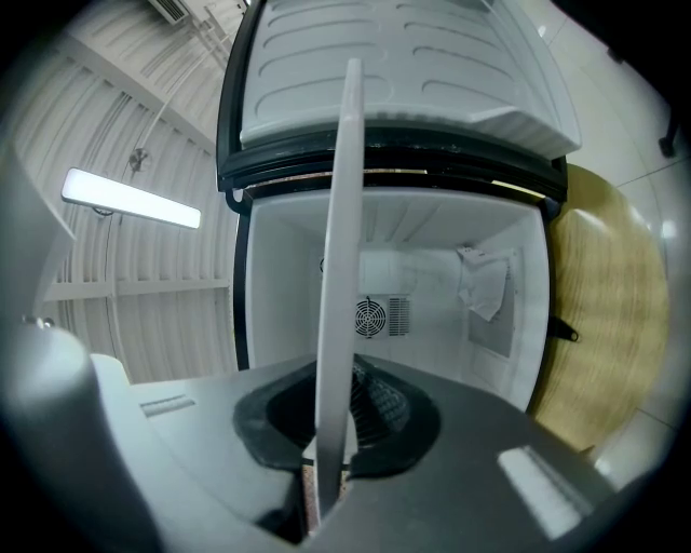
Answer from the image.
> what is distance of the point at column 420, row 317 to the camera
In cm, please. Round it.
Roughly 24 centimeters.
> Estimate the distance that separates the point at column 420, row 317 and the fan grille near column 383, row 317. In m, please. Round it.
About 0.06 meters apart.
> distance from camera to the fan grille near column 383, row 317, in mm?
243 millimeters, roughly.
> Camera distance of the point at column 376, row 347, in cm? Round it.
24 centimeters or so.
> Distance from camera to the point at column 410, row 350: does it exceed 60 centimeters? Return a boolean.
false
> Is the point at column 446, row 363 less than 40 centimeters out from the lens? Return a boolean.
true
